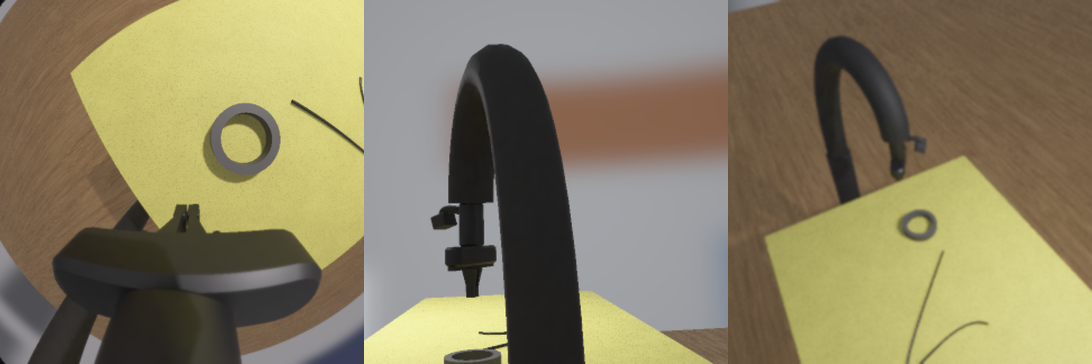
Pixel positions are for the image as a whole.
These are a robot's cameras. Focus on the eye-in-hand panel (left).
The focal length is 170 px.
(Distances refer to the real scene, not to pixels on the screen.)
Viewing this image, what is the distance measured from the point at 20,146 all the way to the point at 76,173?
0.97 metres

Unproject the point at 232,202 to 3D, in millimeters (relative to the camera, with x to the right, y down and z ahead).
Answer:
(84, 34, 266)

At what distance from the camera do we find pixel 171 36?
19.8 centimetres

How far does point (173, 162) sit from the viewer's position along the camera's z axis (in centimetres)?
25.8

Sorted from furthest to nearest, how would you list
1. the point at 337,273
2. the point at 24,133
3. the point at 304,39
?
the point at 337,273 > the point at 24,133 > the point at 304,39

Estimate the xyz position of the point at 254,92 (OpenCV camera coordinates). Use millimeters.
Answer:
(107, -139, 213)

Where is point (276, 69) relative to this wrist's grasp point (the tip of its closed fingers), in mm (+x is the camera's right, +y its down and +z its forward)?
(141, -207, 68)

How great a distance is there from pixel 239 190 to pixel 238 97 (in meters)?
0.15

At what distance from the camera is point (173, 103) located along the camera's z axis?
23.2 cm

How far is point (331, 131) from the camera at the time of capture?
20.8 cm

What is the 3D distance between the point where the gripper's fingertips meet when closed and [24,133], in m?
2.04

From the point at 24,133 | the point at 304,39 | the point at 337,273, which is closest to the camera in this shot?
the point at 304,39

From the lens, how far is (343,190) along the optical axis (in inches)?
9.24

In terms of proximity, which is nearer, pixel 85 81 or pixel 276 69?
pixel 276 69

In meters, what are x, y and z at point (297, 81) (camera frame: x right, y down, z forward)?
(0.186, -0.172, 0.194)

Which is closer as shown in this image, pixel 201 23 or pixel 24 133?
pixel 201 23

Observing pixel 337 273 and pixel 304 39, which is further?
pixel 337 273

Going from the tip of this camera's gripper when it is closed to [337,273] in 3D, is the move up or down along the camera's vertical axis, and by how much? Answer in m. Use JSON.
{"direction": "down", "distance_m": 1.235}

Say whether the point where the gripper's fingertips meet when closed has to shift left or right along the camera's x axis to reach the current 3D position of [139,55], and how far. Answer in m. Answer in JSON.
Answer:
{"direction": "left", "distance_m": 0.080}

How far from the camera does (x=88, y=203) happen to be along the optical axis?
1.26 meters

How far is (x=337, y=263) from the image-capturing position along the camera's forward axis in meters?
1.23

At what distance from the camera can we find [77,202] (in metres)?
1.27

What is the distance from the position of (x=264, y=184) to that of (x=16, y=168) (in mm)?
2348

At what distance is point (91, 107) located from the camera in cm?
24.4

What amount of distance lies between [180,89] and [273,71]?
0.505 ft

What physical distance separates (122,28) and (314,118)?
141.2 cm

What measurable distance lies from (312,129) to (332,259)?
1.206ft
